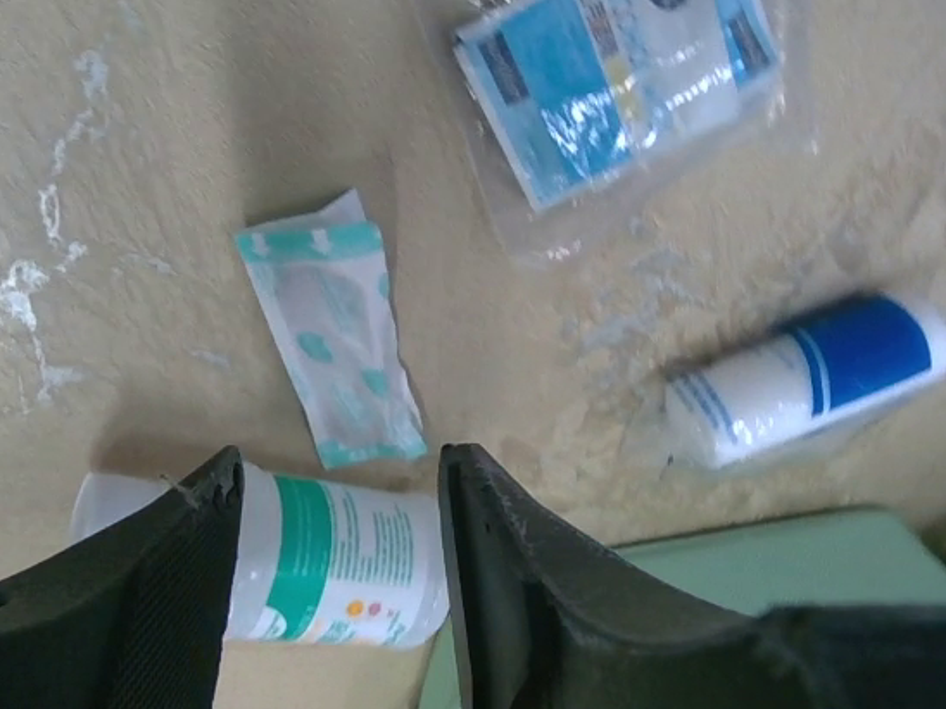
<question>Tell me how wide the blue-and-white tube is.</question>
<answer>It measures about 33 millimeters.</answer>
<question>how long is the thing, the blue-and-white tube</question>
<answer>close to 87 millimeters</answer>
